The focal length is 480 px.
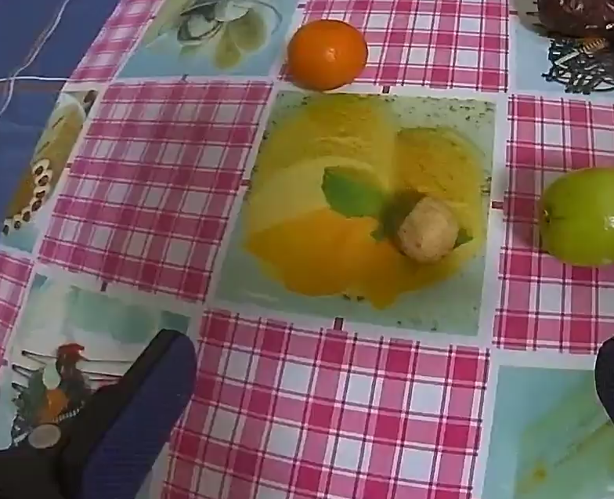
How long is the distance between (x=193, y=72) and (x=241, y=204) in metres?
0.10

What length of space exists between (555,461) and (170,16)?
1.125 feet

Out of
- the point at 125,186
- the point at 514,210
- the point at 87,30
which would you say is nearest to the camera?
the point at 514,210

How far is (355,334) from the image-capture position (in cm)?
19.0

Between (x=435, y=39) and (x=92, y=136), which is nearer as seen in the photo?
(x=435, y=39)

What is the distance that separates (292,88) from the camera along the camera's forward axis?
9.60 inches

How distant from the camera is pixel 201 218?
0.753ft

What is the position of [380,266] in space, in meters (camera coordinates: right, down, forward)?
(0.030, 0.007, 0.198)

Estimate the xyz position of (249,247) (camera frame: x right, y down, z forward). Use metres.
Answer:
(-0.026, -0.001, 0.217)

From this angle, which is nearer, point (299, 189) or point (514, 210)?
point (514, 210)

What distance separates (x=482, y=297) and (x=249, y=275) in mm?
99

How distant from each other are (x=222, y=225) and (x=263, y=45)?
11.5cm

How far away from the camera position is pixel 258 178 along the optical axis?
0.23m

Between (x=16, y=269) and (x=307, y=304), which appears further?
(x=16, y=269)

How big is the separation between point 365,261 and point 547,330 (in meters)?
0.08

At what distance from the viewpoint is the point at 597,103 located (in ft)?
0.64

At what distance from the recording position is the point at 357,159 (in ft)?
0.72

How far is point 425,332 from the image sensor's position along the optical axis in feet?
0.60

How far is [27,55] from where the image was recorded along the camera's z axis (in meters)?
0.34

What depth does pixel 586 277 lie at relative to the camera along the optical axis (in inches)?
6.72

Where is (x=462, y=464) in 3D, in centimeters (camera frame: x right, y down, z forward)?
(5.4, 8.2, 15.9)

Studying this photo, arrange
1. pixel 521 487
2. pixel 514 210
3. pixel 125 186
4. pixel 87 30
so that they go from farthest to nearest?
pixel 87 30, pixel 125 186, pixel 514 210, pixel 521 487

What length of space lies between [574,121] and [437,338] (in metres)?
0.12
